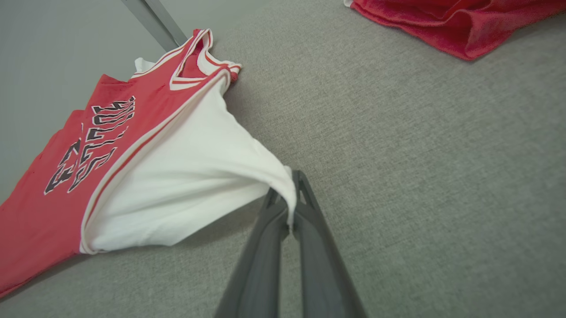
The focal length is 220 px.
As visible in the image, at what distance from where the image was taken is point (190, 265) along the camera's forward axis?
12.9cm

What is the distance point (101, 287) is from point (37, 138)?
93.0 cm

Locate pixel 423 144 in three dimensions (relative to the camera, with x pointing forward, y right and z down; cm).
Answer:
(11.0, 7.2, -0.7)

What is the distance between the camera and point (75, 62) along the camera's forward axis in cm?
59.6

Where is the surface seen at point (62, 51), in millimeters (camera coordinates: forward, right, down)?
(570, -606, -293)

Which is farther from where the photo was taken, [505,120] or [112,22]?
[112,22]

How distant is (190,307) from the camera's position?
117 millimetres

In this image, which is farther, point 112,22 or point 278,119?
point 112,22

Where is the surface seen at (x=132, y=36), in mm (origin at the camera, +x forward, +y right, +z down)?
(589, -414, -335)

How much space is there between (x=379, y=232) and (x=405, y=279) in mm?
20

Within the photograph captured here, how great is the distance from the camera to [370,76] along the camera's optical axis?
5.81 inches

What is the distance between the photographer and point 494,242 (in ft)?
0.260

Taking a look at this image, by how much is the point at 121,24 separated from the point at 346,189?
0.744m

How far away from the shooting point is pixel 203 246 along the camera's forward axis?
0.428 feet

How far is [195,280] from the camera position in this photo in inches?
4.85

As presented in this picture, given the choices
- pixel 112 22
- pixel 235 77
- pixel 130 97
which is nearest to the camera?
pixel 235 77

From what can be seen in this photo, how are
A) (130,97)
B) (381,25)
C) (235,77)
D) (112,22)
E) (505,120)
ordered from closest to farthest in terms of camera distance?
1. (505,120)
2. (381,25)
3. (235,77)
4. (130,97)
5. (112,22)

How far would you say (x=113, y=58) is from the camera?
0.614 metres

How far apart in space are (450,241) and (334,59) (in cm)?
14.2

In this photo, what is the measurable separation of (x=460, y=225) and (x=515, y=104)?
0.221ft

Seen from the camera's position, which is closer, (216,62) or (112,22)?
(216,62)

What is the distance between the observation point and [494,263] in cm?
7.6

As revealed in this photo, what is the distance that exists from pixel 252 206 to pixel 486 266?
10.6 centimetres
